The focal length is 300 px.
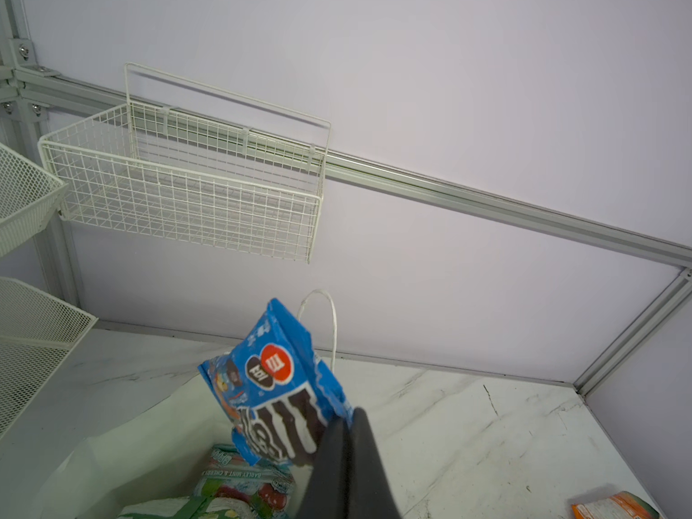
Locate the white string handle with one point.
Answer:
(334, 328)

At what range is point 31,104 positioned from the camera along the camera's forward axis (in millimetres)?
390

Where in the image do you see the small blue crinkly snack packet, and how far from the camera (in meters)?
[273,385], 0.100 meters

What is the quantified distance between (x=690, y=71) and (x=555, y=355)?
1.910 ft

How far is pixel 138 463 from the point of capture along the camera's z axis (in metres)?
0.289

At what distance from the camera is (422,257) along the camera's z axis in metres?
0.581

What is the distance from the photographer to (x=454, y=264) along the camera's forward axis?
1.948 ft

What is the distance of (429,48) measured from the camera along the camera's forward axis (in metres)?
0.399

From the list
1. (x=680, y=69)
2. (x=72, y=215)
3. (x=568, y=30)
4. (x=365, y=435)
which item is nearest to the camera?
(x=365, y=435)

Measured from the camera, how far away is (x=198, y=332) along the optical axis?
25.47 inches

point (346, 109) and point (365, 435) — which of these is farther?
point (346, 109)

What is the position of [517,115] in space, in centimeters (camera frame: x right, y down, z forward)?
(25.6, -20.1, 44.8)

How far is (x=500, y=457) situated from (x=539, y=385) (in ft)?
0.862

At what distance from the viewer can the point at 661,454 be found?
2.143ft

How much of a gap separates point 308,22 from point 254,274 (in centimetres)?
38.7

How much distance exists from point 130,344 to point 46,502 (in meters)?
0.426

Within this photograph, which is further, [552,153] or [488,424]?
[488,424]

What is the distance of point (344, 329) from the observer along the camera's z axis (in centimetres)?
66.9

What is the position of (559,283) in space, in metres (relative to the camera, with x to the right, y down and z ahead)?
(0.448, 0.046, 0.635)
